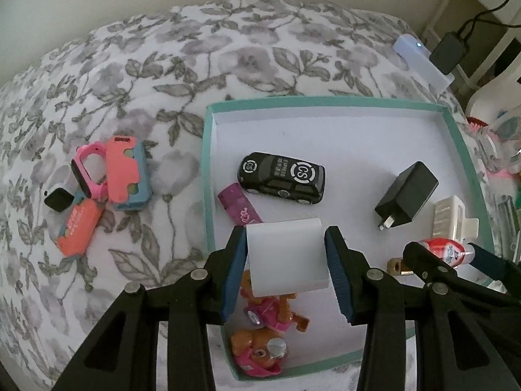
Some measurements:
The physical length of the black toy car at <283, 177> comes to roughly 0.071 m.
A string stretched from the teal-rimmed tray at <208, 149> to the black toy car at <283, 177> would measure 0.066 m.
Of the two, the white plug adapter at <287, 260> and the black charger at <409, 196>, the farther is the black charger.
The straight-line distance between the coral-and-blue toy car at <127, 173> and the black charger at <409, 196> is 0.240 m.
distance from the purple stick at <241, 207> to the white plug adapter at <287, 260> is roughly 0.078 m
